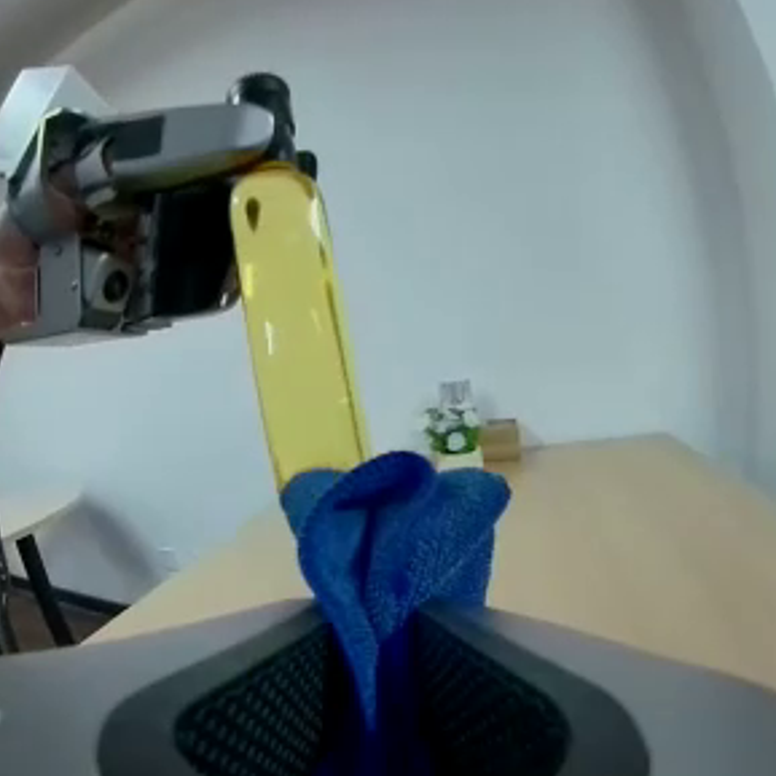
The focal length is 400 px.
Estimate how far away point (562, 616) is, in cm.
39.5
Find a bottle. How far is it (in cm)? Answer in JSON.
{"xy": [294, 326], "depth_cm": 15.2}
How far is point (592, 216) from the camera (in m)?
0.91
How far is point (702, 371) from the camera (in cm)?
90.3
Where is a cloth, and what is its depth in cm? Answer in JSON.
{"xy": [379, 581], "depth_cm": 9.8}
